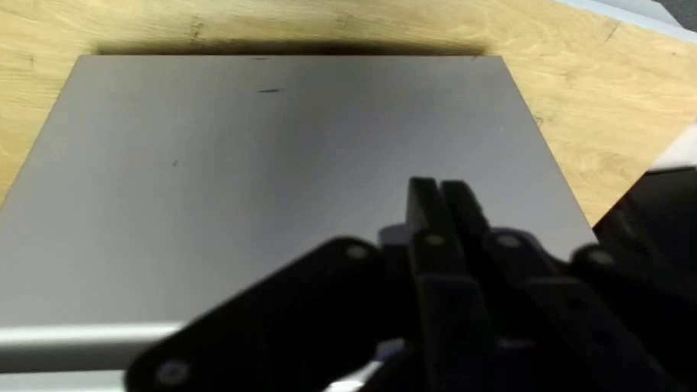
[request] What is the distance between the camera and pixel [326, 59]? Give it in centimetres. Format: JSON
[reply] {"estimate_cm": 50}
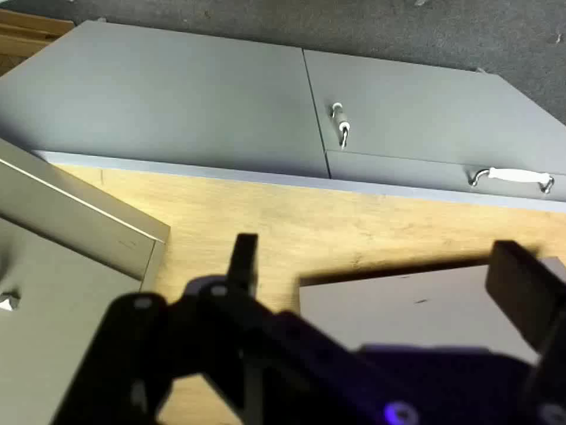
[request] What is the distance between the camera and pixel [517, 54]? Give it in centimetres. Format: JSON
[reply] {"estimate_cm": 143}
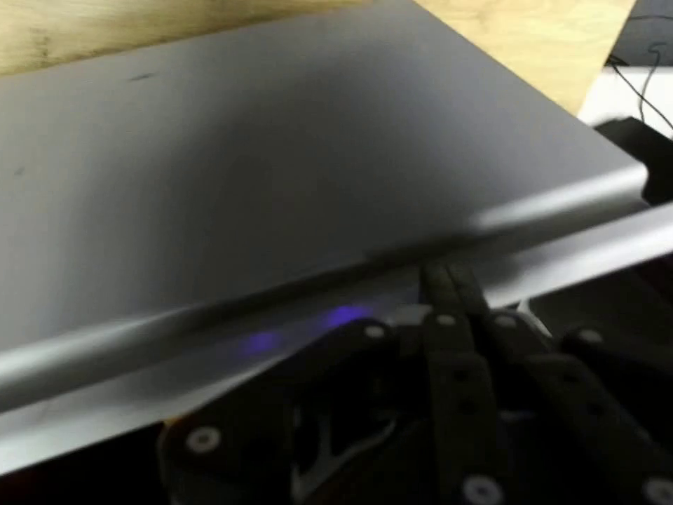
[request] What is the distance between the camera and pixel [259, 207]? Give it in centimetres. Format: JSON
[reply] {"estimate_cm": 23}
